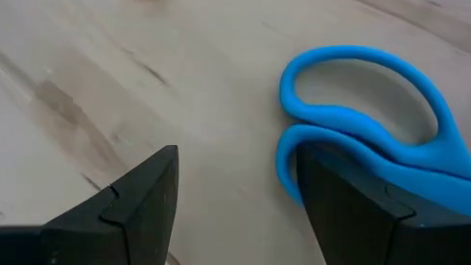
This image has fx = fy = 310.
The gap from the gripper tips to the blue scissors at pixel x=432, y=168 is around 6 cm.
